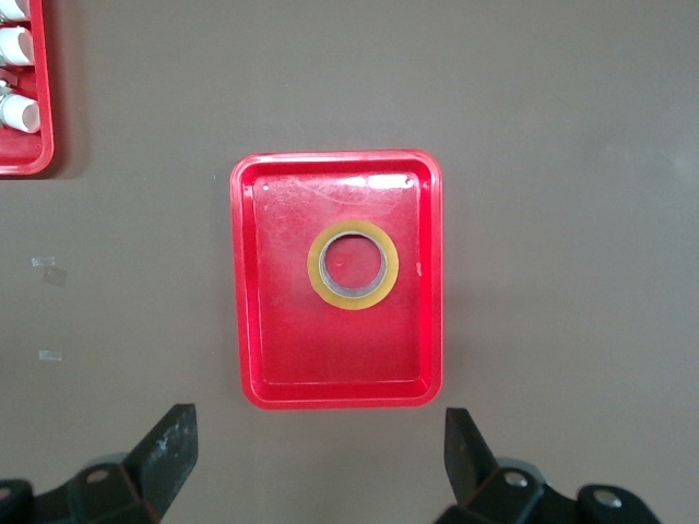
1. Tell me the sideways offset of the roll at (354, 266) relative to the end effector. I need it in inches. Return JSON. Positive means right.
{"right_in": 0.7}
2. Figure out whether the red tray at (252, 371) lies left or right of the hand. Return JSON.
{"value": "left"}
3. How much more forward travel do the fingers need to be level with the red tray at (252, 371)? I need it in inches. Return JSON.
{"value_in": 15.3}
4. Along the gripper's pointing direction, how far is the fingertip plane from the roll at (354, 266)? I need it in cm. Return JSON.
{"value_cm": 41.0}
